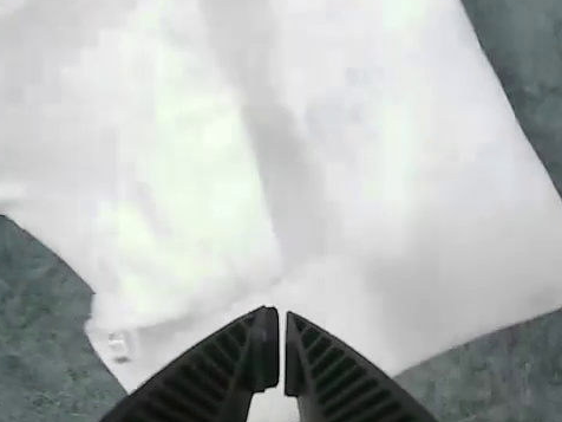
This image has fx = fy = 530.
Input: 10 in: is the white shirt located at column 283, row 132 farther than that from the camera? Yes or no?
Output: no
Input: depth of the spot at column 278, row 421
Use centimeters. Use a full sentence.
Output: The z-distance from the camera to the spot at column 278, row 421 is 22 cm.
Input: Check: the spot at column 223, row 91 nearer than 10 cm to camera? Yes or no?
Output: no
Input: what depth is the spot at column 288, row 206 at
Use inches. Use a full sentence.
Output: The z-distance from the camera to the spot at column 288, row 206 is 7 in.
